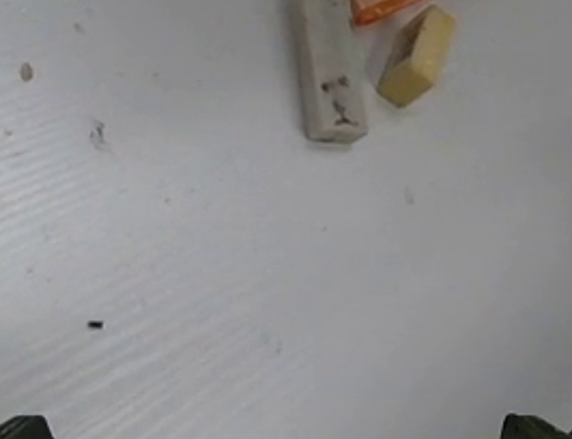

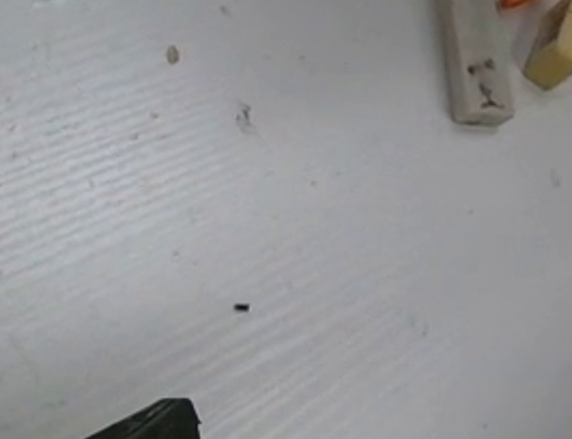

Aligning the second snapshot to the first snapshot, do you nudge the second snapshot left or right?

left

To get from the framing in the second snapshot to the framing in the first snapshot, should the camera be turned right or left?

right

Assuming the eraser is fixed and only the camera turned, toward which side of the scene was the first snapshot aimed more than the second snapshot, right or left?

right

